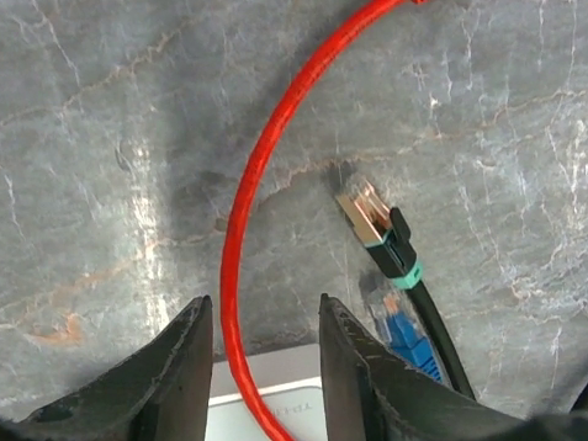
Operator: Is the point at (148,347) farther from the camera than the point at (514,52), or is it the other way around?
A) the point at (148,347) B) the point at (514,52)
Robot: B
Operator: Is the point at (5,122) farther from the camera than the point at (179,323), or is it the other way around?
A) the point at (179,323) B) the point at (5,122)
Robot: B
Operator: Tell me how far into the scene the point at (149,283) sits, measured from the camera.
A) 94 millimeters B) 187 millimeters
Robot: B
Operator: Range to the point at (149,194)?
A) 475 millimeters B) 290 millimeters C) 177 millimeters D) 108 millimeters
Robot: C
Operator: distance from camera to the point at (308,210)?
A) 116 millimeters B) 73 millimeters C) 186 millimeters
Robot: C
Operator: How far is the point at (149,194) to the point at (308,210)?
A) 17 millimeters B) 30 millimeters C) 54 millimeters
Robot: C
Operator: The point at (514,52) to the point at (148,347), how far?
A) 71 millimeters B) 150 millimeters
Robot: B
